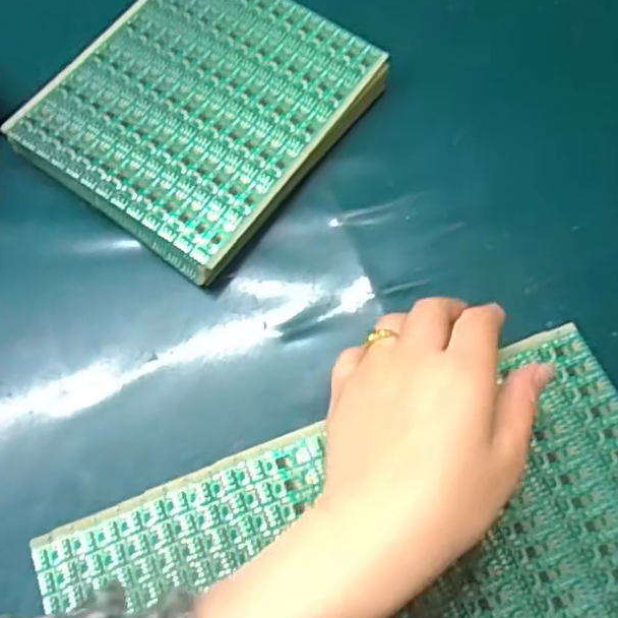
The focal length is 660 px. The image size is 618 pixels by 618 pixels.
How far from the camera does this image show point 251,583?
24.8 cm

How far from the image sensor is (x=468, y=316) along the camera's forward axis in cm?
31.0

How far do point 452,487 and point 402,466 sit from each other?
0.068 ft

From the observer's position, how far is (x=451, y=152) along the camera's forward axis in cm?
43.7

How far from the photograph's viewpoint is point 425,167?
43.3cm

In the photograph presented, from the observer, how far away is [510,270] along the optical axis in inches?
16.23

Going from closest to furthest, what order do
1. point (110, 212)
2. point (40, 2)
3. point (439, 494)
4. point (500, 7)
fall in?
1. point (439, 494)
2. point (110, 212)
3. point (500, 7)
4. point (40, 2)

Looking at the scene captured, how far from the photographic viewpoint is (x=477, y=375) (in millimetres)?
279

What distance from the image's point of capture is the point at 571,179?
0.443 meters

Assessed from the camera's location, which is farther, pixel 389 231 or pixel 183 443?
pixel 389 231

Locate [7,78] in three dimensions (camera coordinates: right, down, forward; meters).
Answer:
(-0.323, -0.247, 0.692)

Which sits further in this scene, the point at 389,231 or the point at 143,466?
the point at 389,231

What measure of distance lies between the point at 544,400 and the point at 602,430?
0.031 meters

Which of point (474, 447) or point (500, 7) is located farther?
point (500, 7)

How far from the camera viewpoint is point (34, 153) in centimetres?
39.5

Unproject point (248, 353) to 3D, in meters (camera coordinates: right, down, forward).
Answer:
(-0.035, 0.026, 0.382)

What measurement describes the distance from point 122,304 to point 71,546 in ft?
0.458

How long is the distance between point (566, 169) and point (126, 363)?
0.309 metres

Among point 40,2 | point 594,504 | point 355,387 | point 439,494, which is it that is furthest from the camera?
point 40,2

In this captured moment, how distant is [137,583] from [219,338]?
0.139 m

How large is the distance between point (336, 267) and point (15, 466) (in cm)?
21.5

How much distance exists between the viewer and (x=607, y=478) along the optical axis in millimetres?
339

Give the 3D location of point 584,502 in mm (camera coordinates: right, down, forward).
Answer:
(137, 96, 334)
